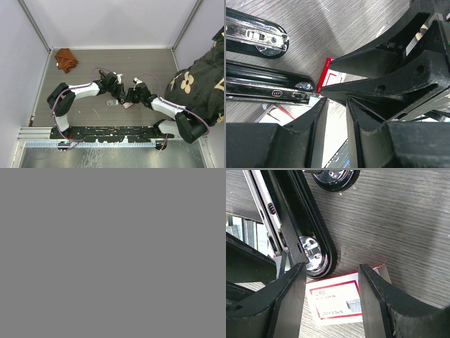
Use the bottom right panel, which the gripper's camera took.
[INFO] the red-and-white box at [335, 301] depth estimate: 16.4cm
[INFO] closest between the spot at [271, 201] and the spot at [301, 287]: The spot at [301, 287]
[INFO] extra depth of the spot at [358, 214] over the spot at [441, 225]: 2.3cm
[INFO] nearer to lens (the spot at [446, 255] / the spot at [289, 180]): The spot at [446, 255]
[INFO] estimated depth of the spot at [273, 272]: 13.5cm
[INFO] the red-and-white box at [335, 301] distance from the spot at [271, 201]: 8.6cm
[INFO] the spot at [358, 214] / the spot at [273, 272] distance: 7.1cm
